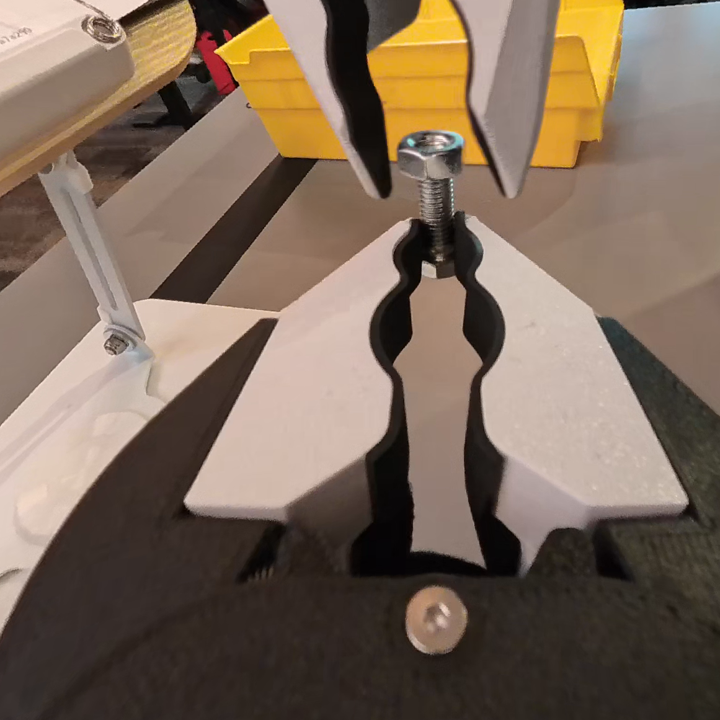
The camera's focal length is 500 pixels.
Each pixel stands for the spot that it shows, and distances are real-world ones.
line length the spot at pixel (675, 570) to the spot at pixel (376, 330): 5.7 cm
the spot at pixel (142, 546) range from camera: 6.9 cm
the spot at pixel (477, 412) depth estimate: 7.6 cm
farther target (the spot at pixel (516, 328), the spot at pixel (95, 375)): The spot at pixel (95, 375)
viewer distance to the spot at pixel (499, 290): 9.7 cm
foreground pick, the spot at pixel (675, 570) vs the spot at pixel (376, 330): The spot at pixel (675, 570)
